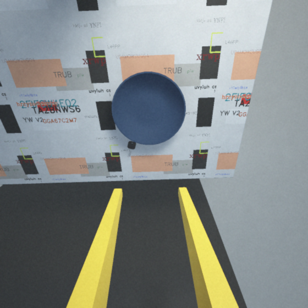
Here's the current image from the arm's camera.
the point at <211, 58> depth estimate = 38.7 cm
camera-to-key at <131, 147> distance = 48.5 cm
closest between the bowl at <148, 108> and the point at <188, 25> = the point at <188, 25>
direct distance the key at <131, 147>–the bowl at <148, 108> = 11.5 cm
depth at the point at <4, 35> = 36.5 cm
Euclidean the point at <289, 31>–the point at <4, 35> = 126.0 cm
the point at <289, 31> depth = 96.9 cm
